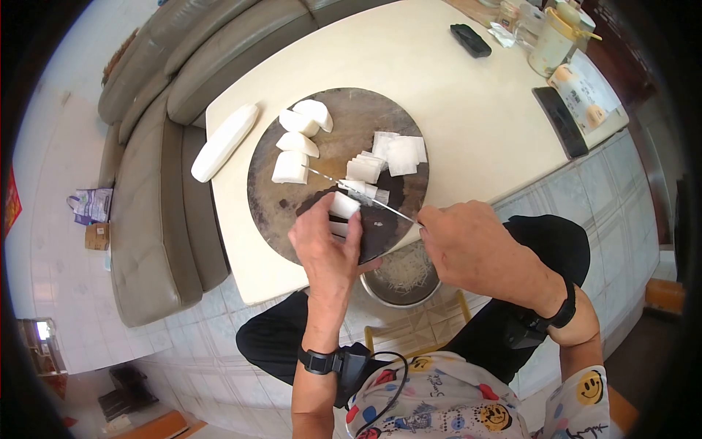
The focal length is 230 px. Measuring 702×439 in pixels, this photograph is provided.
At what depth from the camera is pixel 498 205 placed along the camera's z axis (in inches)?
27.35

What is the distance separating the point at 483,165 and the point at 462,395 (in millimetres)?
370

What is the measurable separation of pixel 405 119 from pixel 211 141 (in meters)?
0.398

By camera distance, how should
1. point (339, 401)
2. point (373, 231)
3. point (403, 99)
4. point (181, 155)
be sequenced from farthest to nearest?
point (181, 155), point (339, 401), point (403, 99), point (373, 231)

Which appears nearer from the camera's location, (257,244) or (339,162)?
(339,162)

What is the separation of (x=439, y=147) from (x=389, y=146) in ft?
0.330

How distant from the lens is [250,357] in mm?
442

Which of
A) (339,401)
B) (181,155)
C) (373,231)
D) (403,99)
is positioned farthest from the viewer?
(181,155)

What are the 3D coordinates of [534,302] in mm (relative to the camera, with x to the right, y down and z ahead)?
(163, 63, 141)

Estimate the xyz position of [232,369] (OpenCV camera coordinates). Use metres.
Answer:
(-0.686, 0.805, 1.002)

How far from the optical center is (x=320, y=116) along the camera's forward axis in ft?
0.988

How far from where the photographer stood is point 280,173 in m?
0.333

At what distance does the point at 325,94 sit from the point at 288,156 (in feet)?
0.464

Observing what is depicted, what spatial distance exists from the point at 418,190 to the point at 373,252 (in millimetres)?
107

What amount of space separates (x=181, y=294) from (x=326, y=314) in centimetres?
69.7

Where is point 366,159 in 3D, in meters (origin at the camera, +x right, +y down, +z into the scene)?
(0.024, -0.102, 0.308)

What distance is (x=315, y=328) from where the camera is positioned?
275mm

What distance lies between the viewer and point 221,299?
1.028m

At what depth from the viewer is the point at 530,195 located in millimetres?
665

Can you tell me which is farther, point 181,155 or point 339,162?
point 181,155

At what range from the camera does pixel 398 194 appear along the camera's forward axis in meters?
0.306

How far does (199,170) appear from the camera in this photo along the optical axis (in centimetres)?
41.3
